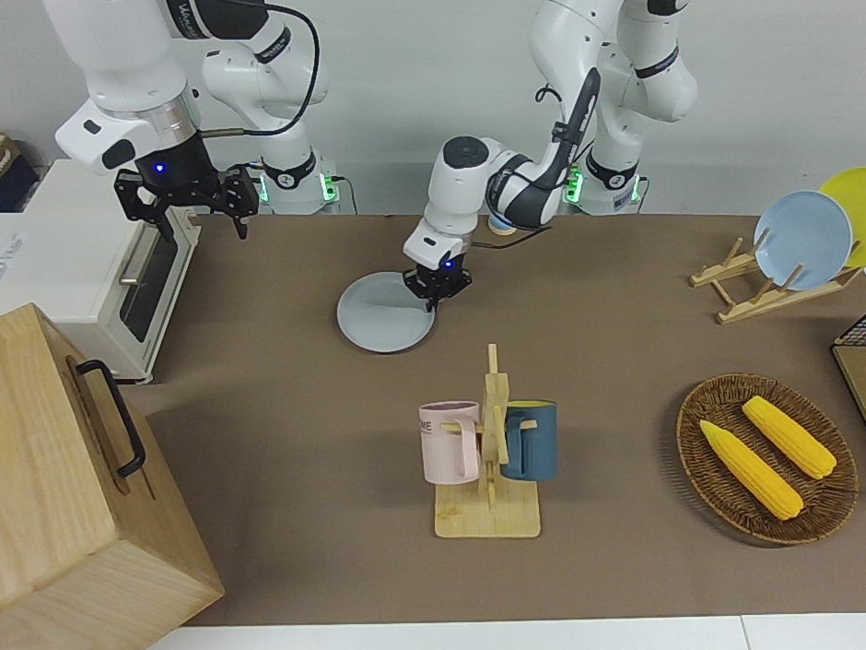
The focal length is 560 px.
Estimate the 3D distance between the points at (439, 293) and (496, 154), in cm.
28.4
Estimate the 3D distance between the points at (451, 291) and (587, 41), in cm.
47.0
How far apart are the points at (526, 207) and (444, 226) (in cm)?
13.1
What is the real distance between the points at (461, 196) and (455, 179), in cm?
3.0
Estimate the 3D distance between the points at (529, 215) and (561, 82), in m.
0.199
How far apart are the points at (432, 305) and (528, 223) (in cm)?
27.7
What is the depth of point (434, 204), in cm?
87.7
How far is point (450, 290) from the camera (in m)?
1.055
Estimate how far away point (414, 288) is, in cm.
102.7
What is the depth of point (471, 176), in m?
0.826
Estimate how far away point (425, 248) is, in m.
0.900
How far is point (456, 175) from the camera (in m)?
0.825
